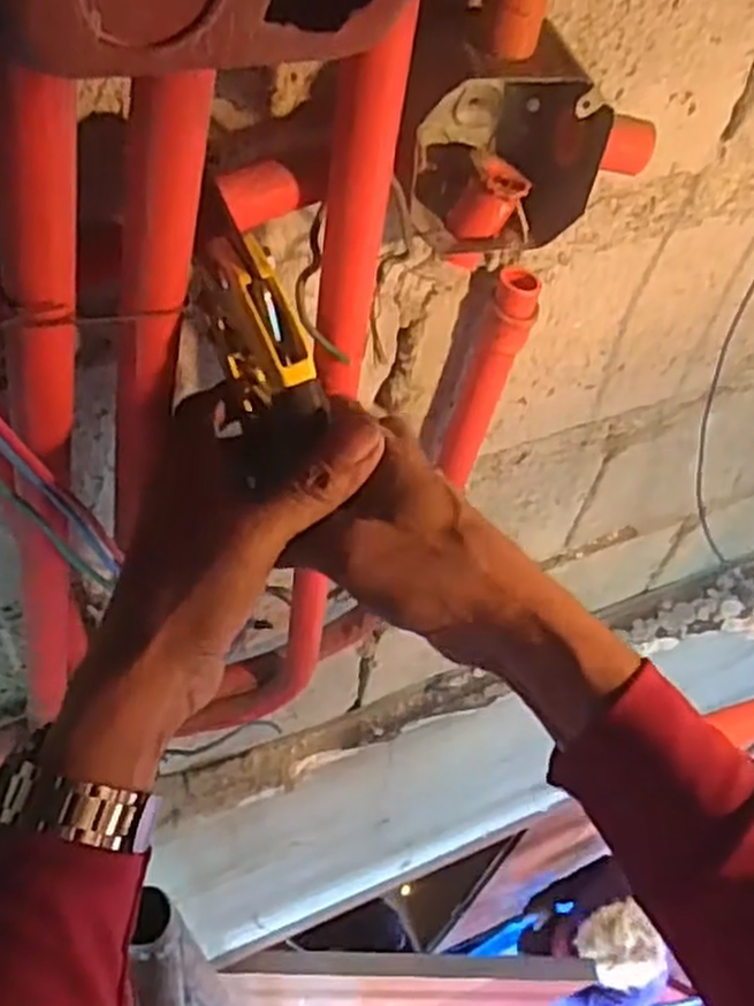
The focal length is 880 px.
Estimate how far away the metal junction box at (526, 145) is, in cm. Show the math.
Edge pixels: (411, 164), (601, 164)
Physical size ≈ 8.8 cm
Apparent size = 601 - 411 = 190 px
Depth = focal length × physical size / apparent size = 880 × 8.8 / 190 = 40.8 cm
